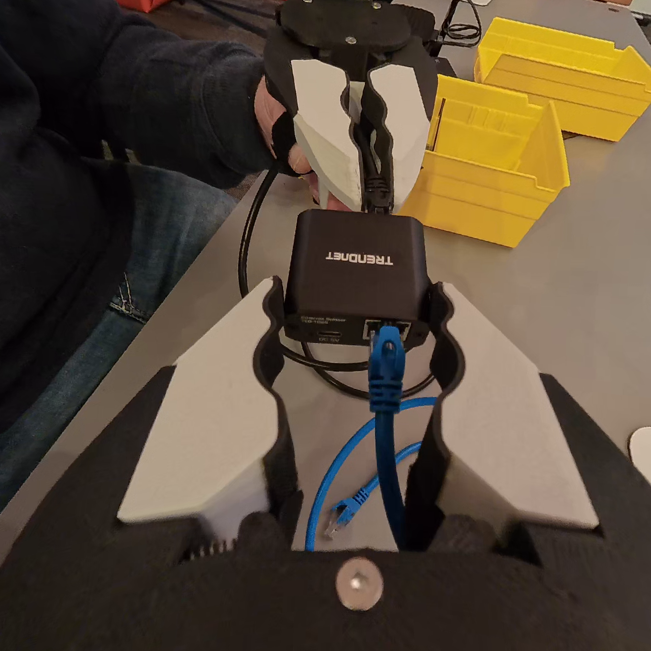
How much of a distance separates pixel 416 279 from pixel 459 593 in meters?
0.109

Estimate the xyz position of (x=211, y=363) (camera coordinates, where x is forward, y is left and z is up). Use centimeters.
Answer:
(9.5, 2.6, -0.9)

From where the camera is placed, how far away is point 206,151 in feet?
1.108

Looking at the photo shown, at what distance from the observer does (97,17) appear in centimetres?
33.9

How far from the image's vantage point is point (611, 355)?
1.243ft

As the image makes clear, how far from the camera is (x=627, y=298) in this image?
0.427 metres

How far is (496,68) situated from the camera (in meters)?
0.623

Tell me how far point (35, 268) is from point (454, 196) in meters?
0.402

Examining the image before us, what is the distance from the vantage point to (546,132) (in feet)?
1.544

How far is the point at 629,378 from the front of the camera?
14.31 inches

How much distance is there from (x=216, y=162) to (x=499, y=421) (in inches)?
13.41

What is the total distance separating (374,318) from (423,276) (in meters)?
0.026

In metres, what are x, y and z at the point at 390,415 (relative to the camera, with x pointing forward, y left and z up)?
(0.135, -0.025, -0.031)

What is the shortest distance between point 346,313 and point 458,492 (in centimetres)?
7.9

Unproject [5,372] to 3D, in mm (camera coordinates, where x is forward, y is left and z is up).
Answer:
(315, 236, -35)

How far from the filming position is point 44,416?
1.110ft

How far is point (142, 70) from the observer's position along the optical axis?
0.336 m
